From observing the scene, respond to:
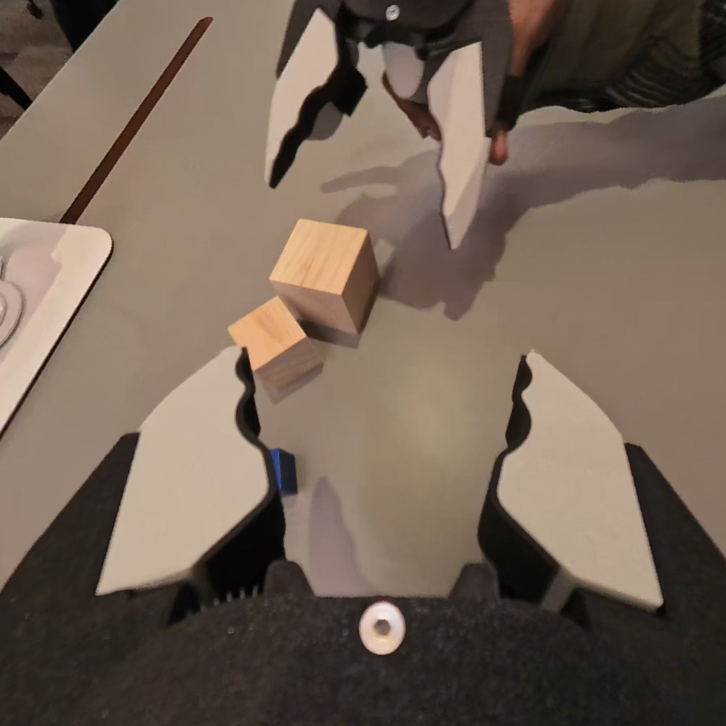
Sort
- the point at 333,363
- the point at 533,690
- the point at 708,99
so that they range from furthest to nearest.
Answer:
the point at 708,99 > the point at 333,363 > the point at 533,690

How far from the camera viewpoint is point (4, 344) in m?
0.324

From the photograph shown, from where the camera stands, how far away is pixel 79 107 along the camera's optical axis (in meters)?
0.463

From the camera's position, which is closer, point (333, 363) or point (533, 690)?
point (533, 690)

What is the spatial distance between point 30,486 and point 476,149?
35.6cm

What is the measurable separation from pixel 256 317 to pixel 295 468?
0.329 ft

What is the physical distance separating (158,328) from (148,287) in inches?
1.74

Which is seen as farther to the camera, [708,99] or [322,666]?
[708,99]

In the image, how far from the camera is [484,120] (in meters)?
0.182

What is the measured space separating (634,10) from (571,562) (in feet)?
0.954

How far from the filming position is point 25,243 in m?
0.371

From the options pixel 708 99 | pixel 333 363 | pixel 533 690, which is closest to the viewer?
pixel 533 690

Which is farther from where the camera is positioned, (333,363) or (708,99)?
(708,99)

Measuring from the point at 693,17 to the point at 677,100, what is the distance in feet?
0.188

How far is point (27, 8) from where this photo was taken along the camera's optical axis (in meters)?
2.438

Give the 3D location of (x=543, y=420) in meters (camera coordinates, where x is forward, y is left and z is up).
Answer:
(0.088, -0.045, -0.014)

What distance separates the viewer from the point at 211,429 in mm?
88

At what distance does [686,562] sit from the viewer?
0.057 metres

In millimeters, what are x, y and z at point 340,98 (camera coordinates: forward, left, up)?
(240, 13, 165)

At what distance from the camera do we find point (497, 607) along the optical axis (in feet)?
0.162

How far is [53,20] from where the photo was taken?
236.6 cm

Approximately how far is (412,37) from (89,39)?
22.59 inches

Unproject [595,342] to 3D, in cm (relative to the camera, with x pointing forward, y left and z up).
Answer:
(23.2, -15.2, 1.2)
